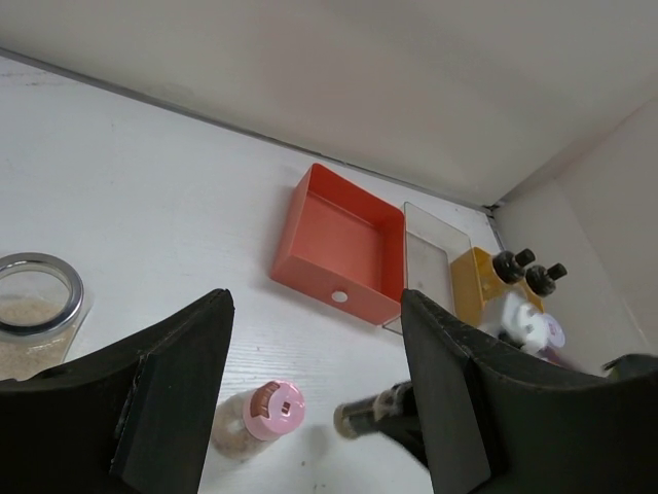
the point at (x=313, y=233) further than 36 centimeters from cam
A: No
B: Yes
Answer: B
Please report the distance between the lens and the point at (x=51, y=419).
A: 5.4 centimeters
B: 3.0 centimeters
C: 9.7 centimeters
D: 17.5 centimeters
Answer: A
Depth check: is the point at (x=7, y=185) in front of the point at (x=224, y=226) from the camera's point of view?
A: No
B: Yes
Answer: B
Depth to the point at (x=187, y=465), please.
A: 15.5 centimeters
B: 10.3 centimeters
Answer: B
